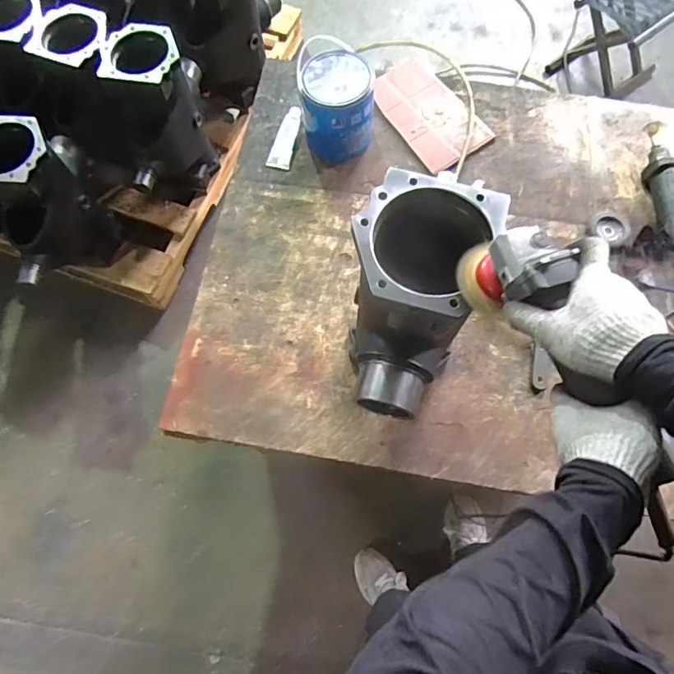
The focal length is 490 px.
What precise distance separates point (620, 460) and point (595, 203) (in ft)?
2.790

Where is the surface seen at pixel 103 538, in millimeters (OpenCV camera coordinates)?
(-615, 531, 1297)

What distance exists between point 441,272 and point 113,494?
3.806 ft

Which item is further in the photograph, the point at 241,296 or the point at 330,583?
the point at 330,583

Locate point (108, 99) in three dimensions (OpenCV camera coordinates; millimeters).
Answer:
(-529, -550, 1144)

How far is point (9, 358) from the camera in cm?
139.5

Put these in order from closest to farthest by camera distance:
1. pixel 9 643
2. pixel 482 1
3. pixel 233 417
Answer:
pixel 233 417, pixel 9 643, pixel 482 1

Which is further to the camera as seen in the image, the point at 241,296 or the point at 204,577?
the point at 204,577

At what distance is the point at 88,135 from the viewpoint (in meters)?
1.222

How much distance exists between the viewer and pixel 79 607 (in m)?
1.237

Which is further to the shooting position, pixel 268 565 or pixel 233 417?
pixel 268 565

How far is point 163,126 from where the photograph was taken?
1.148 m

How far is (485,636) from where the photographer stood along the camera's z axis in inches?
12.01

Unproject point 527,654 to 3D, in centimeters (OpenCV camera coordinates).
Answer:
(11.9, 19.8, 30.7)

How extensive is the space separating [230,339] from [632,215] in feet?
2.860

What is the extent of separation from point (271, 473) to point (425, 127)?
0.972 m

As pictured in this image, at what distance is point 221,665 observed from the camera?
1.223 metres

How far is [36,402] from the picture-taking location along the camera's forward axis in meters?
1.372

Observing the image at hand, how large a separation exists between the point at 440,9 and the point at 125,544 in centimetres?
209.3

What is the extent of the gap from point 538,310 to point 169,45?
3.650 ft

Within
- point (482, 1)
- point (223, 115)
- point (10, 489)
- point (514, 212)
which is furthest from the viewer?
point (482, 1)

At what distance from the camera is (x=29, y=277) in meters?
1.140

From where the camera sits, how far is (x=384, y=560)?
1.245 meters
